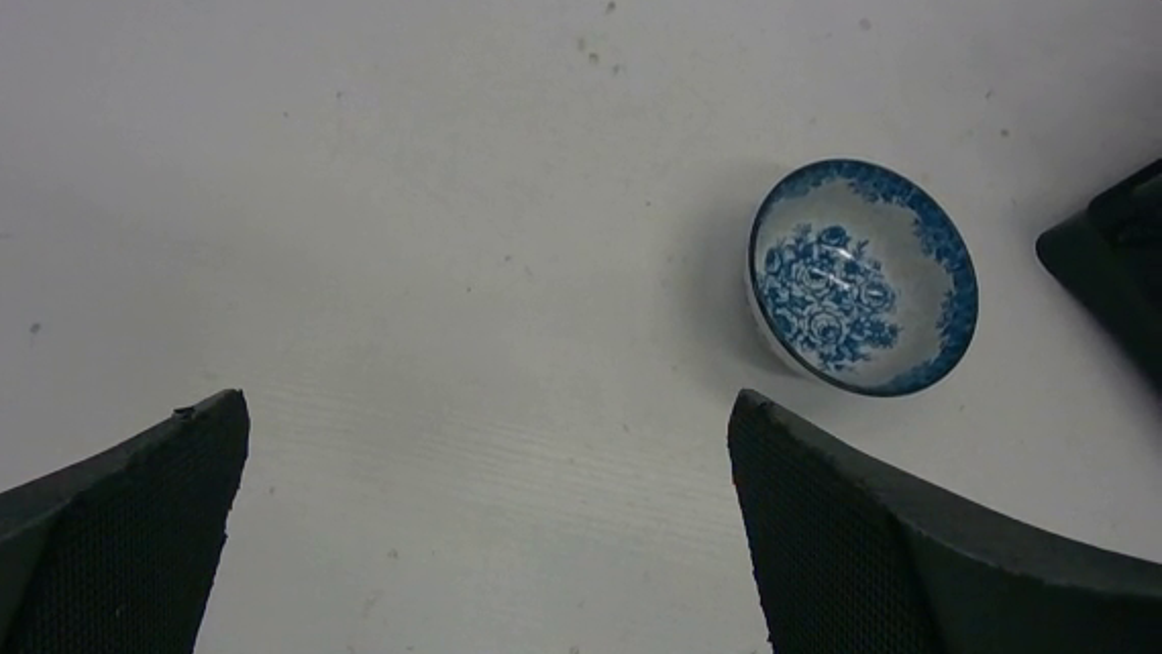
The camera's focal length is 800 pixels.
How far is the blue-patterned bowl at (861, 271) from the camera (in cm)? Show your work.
Real size ≈ 11.2 cm
Edge pixels: (750, 240), (974, 315)
Apparent size = √((974 − 750)² + (315 − 240)²) = 236 px
Depth = focal length × real size / apparent size = 800 × 11.2 / 236 = 38.0 cm
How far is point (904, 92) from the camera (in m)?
0.475
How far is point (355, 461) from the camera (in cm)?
36.2
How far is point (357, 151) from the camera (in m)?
0.404
